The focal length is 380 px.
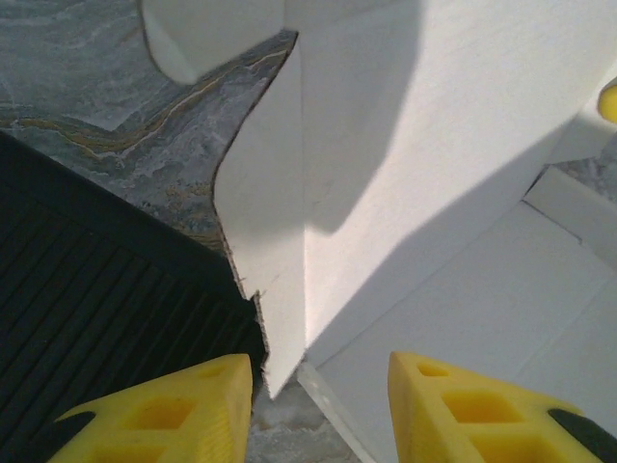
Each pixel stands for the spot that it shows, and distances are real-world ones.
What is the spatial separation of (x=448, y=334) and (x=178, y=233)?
15.1 centimetres

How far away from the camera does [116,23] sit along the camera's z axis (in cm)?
19.2

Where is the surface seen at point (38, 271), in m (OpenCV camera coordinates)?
(-0.075, 0.011, 0.102)

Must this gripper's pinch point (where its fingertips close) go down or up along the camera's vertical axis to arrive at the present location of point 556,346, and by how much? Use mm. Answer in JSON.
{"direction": "down", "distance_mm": 31}

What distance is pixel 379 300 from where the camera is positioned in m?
0.177

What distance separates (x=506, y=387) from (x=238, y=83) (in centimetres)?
19.2

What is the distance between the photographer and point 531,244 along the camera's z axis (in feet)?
0.792

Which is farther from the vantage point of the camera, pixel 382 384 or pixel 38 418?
pixel 382 384

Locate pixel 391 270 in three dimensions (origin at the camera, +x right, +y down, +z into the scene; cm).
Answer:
(3.3, 1.6, 16.0)

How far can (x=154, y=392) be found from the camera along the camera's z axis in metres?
0.072

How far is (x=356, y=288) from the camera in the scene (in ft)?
0.472

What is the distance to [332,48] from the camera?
0.063 m

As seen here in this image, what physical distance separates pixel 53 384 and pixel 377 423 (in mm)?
137

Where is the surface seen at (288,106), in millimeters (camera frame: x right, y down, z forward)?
(-4, -21, 63)

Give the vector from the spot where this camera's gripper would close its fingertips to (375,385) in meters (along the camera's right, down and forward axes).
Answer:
(0.029, 0.040, 0.092)

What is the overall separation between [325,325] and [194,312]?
5.4 centimetres

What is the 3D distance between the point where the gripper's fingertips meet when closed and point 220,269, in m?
0.047

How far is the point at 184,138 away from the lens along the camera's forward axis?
19.1 cm

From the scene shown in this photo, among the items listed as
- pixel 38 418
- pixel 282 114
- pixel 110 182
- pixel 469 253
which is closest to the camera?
pixel 282 114

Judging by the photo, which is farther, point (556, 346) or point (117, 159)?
point (556, 346)

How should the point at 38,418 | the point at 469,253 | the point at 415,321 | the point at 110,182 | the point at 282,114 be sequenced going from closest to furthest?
the point at 282,114, the point at 38,418, the point at 110,182, the point at 415,321, the point at 469,253

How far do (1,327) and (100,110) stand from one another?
0.394 ft

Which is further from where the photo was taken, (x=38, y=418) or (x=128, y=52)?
(x=128, y=52)

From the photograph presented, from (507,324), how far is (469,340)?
0.028 metres

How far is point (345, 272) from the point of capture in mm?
126

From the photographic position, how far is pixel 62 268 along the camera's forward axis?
10.4 centimetres

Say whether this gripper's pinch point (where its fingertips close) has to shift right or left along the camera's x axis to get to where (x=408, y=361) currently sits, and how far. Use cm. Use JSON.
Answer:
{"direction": "right", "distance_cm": 1.9}
